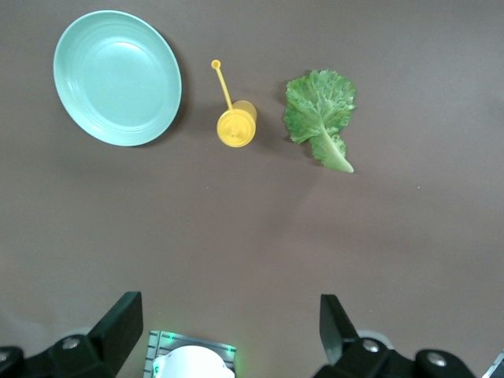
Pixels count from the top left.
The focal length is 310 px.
If you stood facing the lens, would the yellow plastic squeeze bottle near <237, 121> be on your right compared to the lettuce leaf near <320, 96>?
yes
Would shifting the lettuce leaf near <320, 96> a little to the left in the picture bring it closer to the yellow plastic squeeze bottle near <237, 121> there?
yes
